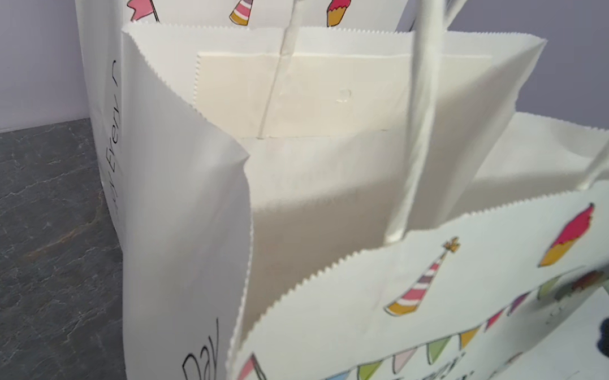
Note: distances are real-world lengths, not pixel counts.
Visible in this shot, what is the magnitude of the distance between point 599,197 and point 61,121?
0.545 metres

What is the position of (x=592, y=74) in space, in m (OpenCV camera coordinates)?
(0.378, -0.147, 0.629)

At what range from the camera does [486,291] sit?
0.137 meters

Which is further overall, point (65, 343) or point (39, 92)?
point (39, 92)

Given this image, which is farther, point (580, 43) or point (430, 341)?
point (580, 43)

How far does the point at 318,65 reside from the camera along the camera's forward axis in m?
0.182

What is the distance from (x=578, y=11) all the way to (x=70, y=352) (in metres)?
0.747

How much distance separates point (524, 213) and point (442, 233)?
0.025 m

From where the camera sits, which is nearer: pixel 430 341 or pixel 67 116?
pixel 430 341

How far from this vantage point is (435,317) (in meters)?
0.131

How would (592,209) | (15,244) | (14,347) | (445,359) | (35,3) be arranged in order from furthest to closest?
(35,3) > (15,244) > (14,347) > (445,359) > (592,209)

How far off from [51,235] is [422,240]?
37.7cm

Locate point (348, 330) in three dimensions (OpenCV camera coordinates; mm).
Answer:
(11, 37, 111)

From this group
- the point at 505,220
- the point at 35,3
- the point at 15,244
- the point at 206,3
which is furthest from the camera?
the point at 35,3

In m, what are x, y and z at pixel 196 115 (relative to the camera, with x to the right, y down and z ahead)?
(-0.028, -0.018, 0.095)

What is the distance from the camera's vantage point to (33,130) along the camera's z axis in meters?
0.428

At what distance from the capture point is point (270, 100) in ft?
0.605

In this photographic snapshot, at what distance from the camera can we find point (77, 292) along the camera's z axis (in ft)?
1.043

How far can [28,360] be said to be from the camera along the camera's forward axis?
269 mm

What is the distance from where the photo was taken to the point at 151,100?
110 mm

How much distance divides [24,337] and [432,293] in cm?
32.7

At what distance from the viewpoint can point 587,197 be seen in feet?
0.425
